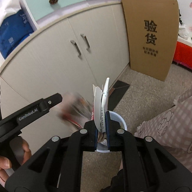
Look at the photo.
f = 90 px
Give me the depth of point (141,39). About 58.8 cm.
Can you tell if point (150,139) is closer to the camera than the half-hidden bin at (121,120)? True or false? true
Is point (163,112) nearer to the camera than point (93,137), or the other way round? The nearer one is point (93,137).
